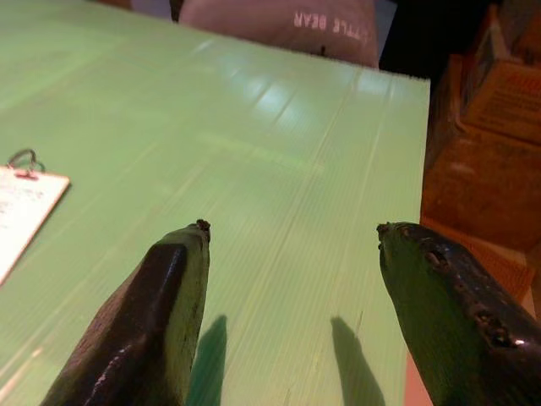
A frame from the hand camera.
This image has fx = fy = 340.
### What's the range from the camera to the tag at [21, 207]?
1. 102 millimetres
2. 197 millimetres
2. 197 millimetres

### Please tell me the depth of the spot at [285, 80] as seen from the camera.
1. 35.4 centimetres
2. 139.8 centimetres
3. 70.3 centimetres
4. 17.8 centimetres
1. 35.4 centimetres

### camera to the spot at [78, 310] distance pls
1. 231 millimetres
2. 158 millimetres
2. 158 millimetres

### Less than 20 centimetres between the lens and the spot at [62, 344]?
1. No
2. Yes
2. Yes

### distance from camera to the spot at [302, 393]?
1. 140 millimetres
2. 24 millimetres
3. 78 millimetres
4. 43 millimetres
1. 140 millimetres

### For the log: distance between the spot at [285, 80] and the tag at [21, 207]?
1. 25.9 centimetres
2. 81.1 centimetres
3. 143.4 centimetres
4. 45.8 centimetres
1. 25.9 centimetres

